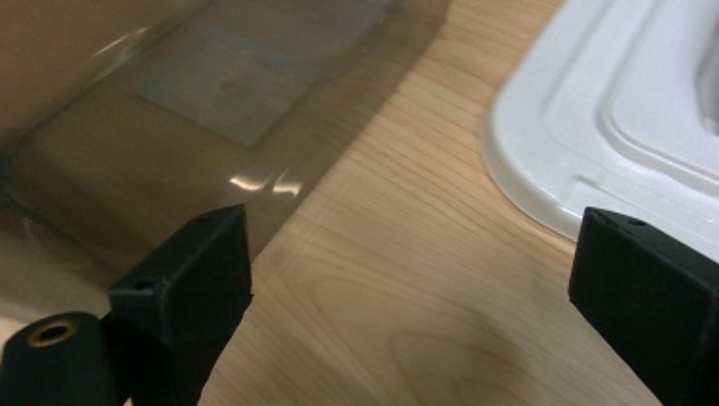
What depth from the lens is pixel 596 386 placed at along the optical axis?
0.109 m

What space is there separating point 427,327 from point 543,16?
168 millimetres

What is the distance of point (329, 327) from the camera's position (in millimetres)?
120

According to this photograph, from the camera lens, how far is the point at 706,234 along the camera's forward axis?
0.124 m

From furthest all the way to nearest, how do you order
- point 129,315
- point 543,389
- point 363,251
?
1. point 363,251
2. point 543,389
3. point 129,315

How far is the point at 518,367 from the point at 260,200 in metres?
0.097

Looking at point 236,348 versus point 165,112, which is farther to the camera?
point 165,112

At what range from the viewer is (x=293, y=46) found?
0.193 metres

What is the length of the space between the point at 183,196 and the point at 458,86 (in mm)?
117

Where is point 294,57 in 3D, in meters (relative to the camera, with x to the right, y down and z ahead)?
(-0.029, -0.066, 0.188)

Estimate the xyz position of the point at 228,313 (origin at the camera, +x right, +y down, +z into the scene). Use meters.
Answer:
(-0.026, 0.022, 0.081)

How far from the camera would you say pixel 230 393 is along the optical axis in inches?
4.38

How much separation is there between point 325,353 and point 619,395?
8.0 cm

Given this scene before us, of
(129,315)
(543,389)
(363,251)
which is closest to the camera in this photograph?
(129,315)

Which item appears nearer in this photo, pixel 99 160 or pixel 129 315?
pixel 129 315

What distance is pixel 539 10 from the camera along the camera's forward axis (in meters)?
0.204

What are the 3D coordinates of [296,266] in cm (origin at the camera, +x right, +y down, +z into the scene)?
(-2.0, 2.0, 13.1)

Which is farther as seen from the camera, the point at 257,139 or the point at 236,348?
the point at 257,139

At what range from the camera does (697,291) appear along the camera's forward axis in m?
0.060

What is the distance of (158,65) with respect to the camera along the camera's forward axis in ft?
0.617

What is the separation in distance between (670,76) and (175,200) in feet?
0.634

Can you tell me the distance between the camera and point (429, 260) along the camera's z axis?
5.14 inches

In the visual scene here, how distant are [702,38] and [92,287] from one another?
248 mm
